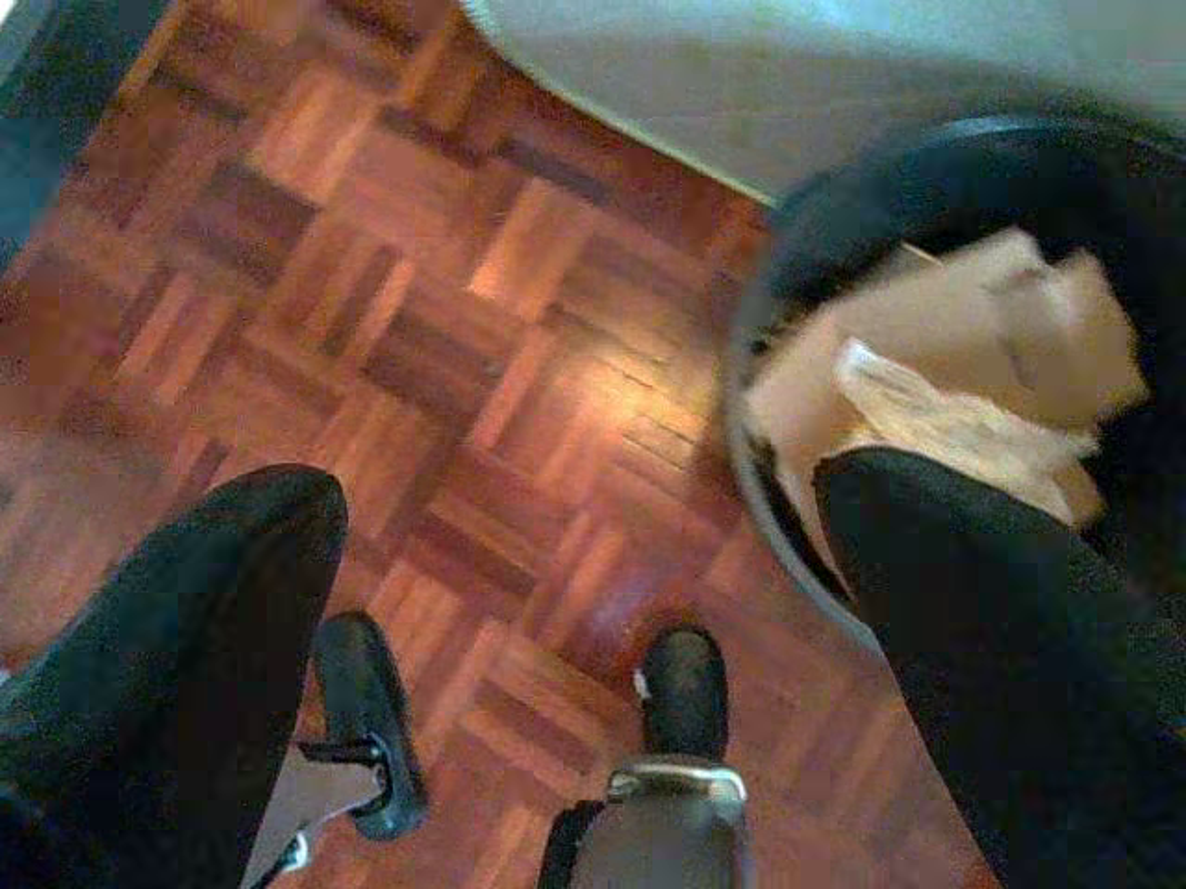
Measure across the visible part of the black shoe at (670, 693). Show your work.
Actual size ≈ 7.1 cm
Opposite edges: (640, 693), (727, 693)
Size in pixels = 727 - 640 = 87 px
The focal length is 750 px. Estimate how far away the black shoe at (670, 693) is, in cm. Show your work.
Distance from the camera = focal length * actual size / size in pixels = 750 * 7.1 / 87 = 61.2 cm
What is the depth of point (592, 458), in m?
0.672
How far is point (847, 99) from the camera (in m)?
0.447
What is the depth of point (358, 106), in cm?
72.8
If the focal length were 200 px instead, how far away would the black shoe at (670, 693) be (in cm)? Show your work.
Distance from the camera = focal length * actual size / size in pixels = 200 * 7.1 / 87 = 16.3 cm
